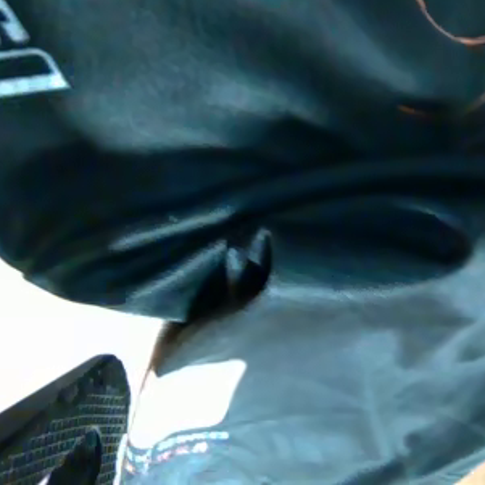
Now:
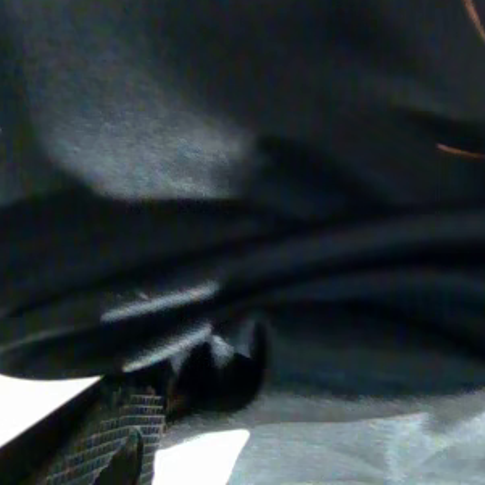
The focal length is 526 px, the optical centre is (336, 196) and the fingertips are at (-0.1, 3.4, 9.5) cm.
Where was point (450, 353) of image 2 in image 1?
[412, 260]
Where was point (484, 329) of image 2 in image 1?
[438, 243]
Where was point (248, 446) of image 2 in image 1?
[243, 379]
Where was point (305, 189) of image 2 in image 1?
[296, 140]
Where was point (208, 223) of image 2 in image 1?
[221, 165]
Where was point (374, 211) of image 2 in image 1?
[351, 156]
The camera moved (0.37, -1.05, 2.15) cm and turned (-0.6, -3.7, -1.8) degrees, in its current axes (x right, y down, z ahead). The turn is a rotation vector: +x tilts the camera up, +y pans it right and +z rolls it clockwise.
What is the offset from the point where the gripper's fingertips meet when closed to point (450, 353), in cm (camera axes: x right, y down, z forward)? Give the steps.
Same point in image 1: (412, 260)
Lens distortion: small
Without the rotation = (412, 260) rotated by (0.6, 3.7, 1.8) degrees = (445, 258)
Disparity in y = 258 − 353 = -95 px
Pixels from centre = 258 − 196 = 62 px
Depth = (focal length × move down − pixels from centre × move ahead) ÷ disparity = (526 × (-1.05) − 62 × 2.15) ÷ (-95) = (-552.3 − 133.3) ÷ (-95) = -685.6 ÷ (-95) = 7.2 cm
Right of the camera = (x − centre x) × depth ÷ focal length = (450 − 336) × 7.2 ÷ 526 = 1.6 cm
Down from the camera = (y − centre y) × depth ÷ focal length = (353 − 196) × 7.2 ÷ 526 = 2.1 cm
From the fingertips = (right, down, depth) − fingertips = (1.6, 2.1, 7.2) − (-0.1, 3.4, 9.5) = (1.7, -1.3, -2.3) cm
Between the fingers? no
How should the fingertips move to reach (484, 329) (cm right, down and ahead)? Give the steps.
Same point in image 1: (438, 243)
Lens distortion: small
Without the rotation = (438, 243) rotated by (0.6, 3.7, 1.8) degrees = (472, 242)
Disparity in y = 242 − 329 = -87 px
Pixels from centre = 242 − 196 = 46 px
Depth = (focal length × move down − pixels from centre × move ahead) ÷ disparity = (526 × (-1.05) − 46 × 2.15) ÷ (-87) = (-552.3 − 98.9) ÷ (-87) = -651.2 ÷ (-87) = 7.5 cm
Right of the camera = (x − centre x) × depth ÷ focal length = (484 − 336) × 7.5 ÷ 526 = 2.1 cm
Down from the camera = (y − centre y) × depth ÷ focal length = (329 − 196) × 7.5 ÷ 526 = 1.9 cm
From the fingertips = (right, down, depth) − fingertips = (2.1, 1.9, 7.5) − (-0.1, 3.4, 9.5) = (2.2, -1.5, -2.0) cm
Between the fingers? no
